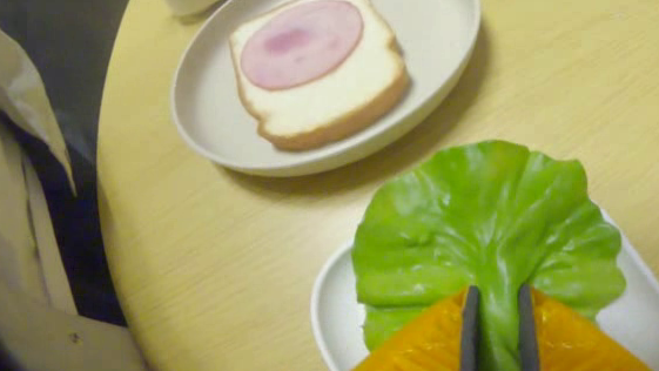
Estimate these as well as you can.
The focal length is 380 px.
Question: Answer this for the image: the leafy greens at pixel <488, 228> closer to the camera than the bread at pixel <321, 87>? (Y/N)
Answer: Y

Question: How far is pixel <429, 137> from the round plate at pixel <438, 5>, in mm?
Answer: approximately 111 mm

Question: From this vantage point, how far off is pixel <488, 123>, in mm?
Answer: approximately 196 mm

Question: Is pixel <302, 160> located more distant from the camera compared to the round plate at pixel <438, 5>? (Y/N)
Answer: N

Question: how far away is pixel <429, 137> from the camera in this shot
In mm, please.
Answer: approximately 205 mm

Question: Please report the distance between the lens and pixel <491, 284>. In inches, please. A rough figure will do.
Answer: approximately 5 in

